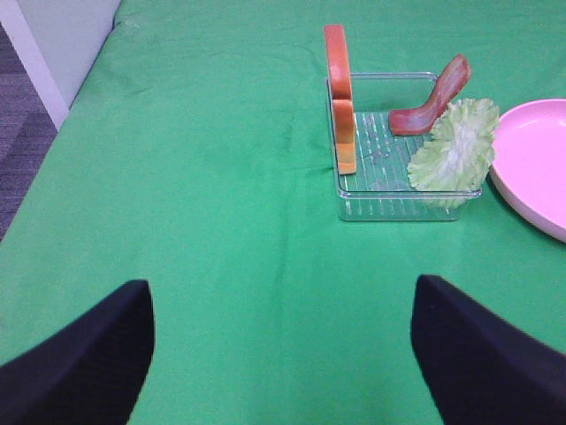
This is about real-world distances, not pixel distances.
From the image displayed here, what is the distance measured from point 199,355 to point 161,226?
0.461ft

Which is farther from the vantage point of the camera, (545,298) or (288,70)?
(288,70)

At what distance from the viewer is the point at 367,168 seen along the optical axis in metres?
0.491

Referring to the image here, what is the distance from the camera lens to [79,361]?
0.079 metres

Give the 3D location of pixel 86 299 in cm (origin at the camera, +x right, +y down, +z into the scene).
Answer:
(-17.3, 9.4, 39.0)

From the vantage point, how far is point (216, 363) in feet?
1.159

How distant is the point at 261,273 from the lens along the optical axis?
1.332 ft

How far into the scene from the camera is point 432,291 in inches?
4.18

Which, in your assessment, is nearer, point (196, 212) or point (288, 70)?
point (196, 212)

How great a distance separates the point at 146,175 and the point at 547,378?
46.1 centimetres

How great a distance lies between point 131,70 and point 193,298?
37.4 cm

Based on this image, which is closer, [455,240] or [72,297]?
[72,297]

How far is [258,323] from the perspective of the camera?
0.375 m

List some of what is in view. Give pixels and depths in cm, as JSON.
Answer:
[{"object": "bare green bench", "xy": [221, 203], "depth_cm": 46.0}]

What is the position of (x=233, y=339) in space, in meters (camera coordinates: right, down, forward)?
(-0.040, 0.122, 0.366)

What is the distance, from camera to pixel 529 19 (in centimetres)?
69.8

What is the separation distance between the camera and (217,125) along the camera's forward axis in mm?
540

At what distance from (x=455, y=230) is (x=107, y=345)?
1.320ft
